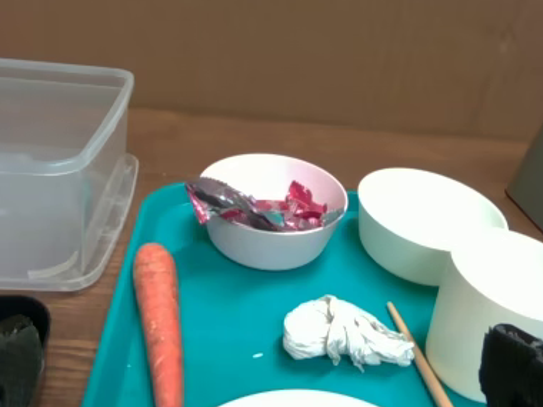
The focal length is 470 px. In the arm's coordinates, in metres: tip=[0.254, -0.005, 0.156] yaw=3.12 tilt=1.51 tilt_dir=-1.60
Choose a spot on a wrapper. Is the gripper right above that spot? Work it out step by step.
Wrapper: at (285, 204)
Spot straight below the gripper: below the image
Gap right in the image ≈ 0.030 m
Gap up in the image ≈ 0.225 m
Image right, in the arm's axes = (cos(yaw), sin(yaw)) = (cos(3.12), sin(3.12)) = (-1.000, 0.022)
Image up, in the arm's axes = (-sin(yaw), cos(yaw)) = (-0.022, -1.000)
Move = gap right * image right + gap up * image up = 0.030 * (-1.000, 0.022) + 0.225 * (-0.022, -1.000) = (-0.035, -0.224) m
Target = tip + move = (0.254, -0.005) + (-0.035, -0.224) = (0.219, -0.229) m
Length of the move = sqrt((-0.035)^2 + (-0.224)^2) = 0.227 m
Lined up (within 0.02 m)? 0.227 >= 0.02, so no
